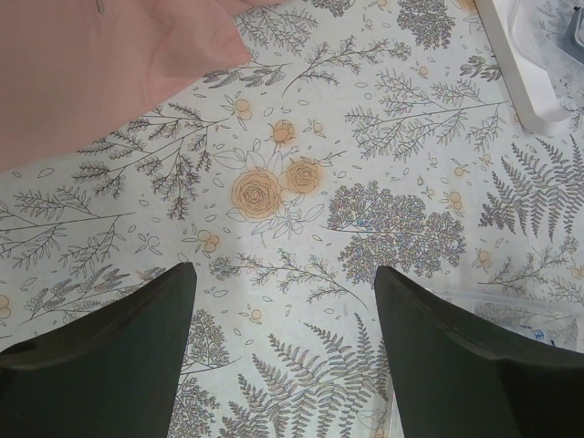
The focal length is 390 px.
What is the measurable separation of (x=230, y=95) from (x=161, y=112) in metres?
0.05

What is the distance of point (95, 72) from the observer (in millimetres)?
218

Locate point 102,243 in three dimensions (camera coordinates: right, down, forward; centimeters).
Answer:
(-13.6, 1.7, 28.0)

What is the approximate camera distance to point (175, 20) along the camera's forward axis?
0.24 meters

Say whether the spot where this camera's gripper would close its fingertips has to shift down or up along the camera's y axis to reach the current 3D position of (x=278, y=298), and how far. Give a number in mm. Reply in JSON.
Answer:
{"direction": "down", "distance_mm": 42}

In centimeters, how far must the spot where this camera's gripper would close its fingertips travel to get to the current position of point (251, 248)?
15.8

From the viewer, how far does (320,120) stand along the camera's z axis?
0.33 meters

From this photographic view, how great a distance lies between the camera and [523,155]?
37.3cm

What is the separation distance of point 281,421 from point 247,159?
20.4 cm

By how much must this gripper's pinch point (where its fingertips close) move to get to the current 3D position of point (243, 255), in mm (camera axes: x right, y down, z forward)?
(-35, 7, 153)

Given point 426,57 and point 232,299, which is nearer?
point 232,299

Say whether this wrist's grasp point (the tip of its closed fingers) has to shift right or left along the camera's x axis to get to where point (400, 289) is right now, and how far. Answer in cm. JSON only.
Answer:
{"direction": "right", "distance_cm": 3.4}

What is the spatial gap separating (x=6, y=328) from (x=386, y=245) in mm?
286

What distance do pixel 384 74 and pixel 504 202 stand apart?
162 mm

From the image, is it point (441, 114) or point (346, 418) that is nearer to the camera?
point (346, 418)

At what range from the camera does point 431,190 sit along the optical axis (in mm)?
346

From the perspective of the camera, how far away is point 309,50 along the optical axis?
0.33 meters

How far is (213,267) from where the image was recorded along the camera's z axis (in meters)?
0.30

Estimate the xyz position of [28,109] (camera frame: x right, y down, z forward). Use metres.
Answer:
(-0.123, -0.051, 0.182)

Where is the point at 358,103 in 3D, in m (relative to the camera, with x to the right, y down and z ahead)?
(0.057, -0.099, 0.336)

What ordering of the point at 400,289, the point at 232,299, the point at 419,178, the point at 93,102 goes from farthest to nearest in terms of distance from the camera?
the point at 419,178 → the point at 232,299 → the point at 93,102 → the point at 400,289

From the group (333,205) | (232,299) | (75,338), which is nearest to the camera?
(75,338)

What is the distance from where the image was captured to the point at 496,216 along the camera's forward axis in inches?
14.18

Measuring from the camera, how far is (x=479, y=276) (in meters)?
0.35

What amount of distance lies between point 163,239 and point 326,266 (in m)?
0.13

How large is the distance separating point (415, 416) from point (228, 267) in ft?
0.70

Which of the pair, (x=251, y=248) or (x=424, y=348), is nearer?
(x=424, y=348)
